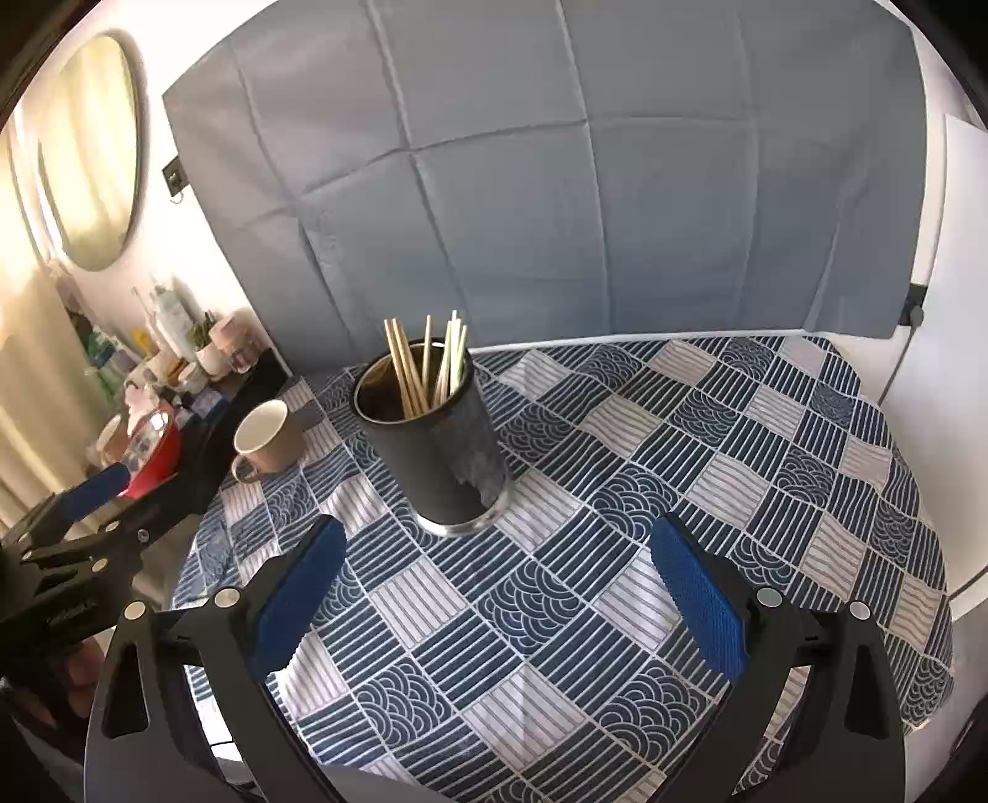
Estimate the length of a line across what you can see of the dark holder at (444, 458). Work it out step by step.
Physical span ≈ 9.6 cm
Edge pixels: (382, 458), (491, 423)
Apparent span = √((491 − 382)² + (458 − 423)²) = 114 px
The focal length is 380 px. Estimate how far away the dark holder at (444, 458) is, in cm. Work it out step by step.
Distance from the camera = focal length × physical span / apparent span = 380 × 9.6 / 114 = 32.0 cm
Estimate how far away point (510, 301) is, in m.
0.514
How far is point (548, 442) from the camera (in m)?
0.437
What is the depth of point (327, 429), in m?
0.533
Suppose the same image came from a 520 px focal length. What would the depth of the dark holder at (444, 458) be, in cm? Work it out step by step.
Distance from the camera = focal length × physical span / apparent span = 520 × 9.6 / 114 = 43.8 cm
